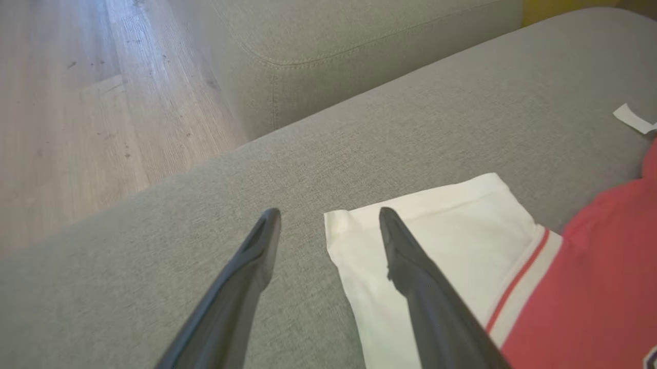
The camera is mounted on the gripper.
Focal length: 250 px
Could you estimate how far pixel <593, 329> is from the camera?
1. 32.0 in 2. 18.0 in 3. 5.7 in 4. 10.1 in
3.
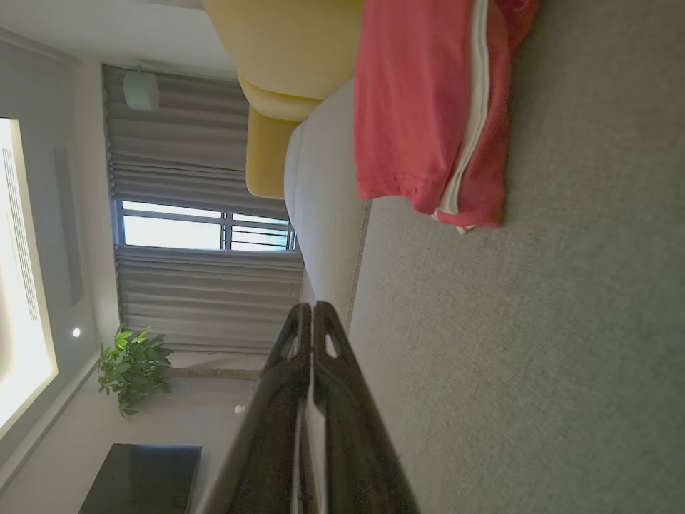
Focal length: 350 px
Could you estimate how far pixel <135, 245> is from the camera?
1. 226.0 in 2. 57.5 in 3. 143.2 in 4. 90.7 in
3.
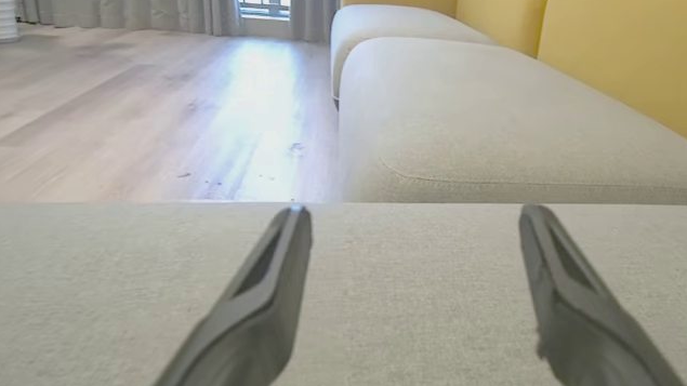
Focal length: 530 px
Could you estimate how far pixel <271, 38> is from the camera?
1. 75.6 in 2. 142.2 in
2.
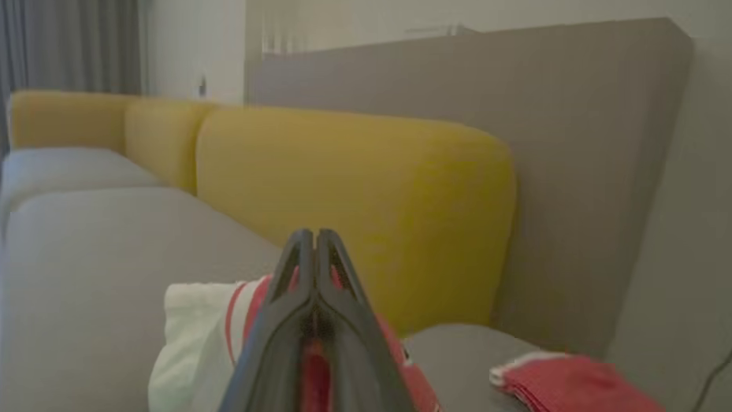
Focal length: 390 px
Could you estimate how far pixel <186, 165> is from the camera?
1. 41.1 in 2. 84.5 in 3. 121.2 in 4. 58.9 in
4.
